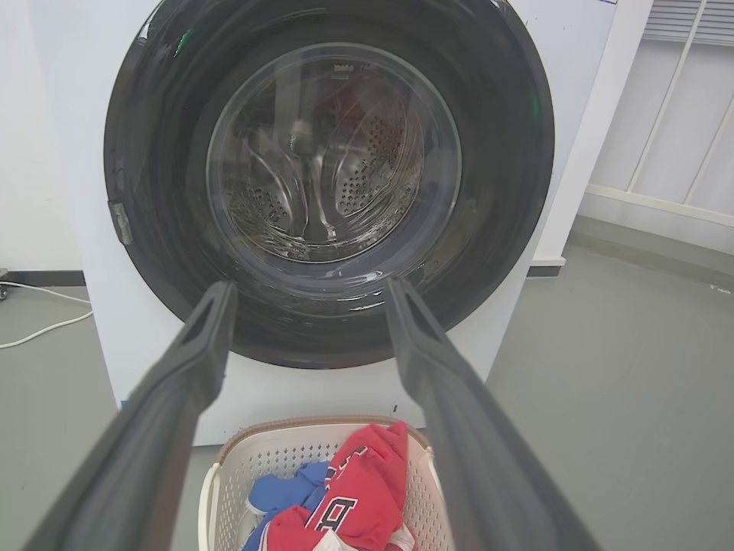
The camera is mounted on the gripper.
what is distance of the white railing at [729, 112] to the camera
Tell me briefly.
Around 63.4 inches.

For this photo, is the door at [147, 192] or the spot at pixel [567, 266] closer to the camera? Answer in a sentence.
The door at [147, 192] is closer to the camera.

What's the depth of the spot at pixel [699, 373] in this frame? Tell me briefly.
Roughly 40.1 inches.

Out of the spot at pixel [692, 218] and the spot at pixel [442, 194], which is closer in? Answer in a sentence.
The spot at pixel [442, 194] is nearer the lens.

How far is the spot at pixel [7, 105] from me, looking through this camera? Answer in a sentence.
It's roughly 29.5 inches from the lens.

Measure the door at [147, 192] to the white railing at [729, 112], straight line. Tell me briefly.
Close to 87.3 inches.

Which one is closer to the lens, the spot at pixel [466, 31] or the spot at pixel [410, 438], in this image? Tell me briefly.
The spot at pixel [466, 31].

